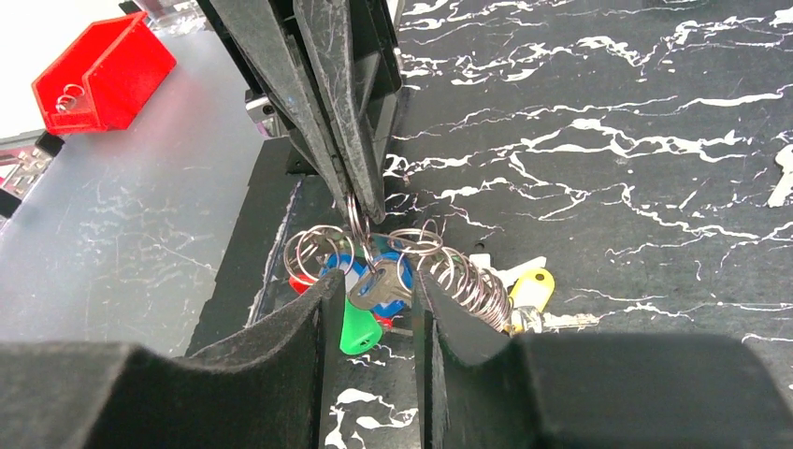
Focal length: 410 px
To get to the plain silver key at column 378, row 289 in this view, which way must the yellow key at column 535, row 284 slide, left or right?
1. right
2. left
2. left
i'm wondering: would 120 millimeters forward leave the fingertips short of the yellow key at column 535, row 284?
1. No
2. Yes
1. No
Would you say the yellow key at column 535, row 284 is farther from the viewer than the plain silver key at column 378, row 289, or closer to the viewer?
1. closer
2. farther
2. farther
